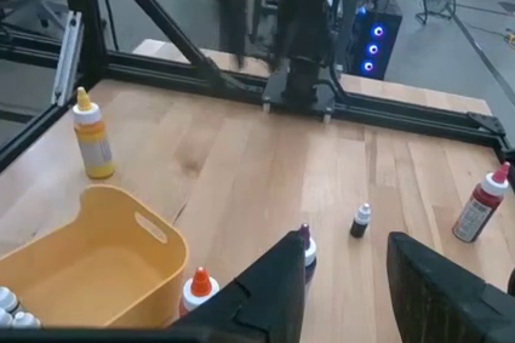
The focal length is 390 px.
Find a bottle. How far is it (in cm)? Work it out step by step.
Location: (485, 199)
Endpoints: (459, 237), (508, 164)
Apparent size = √((508 − 459)² + (237 − 164)²) = 88 px
Physical size ≈ 11.4 cm
Depth = focal length × physical size ÷ apparent size = 390 × 11.4 ÷ 88 = 50.5 cm
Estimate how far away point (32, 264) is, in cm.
35.8
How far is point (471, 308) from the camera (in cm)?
6.4
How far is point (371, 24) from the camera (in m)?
2.581
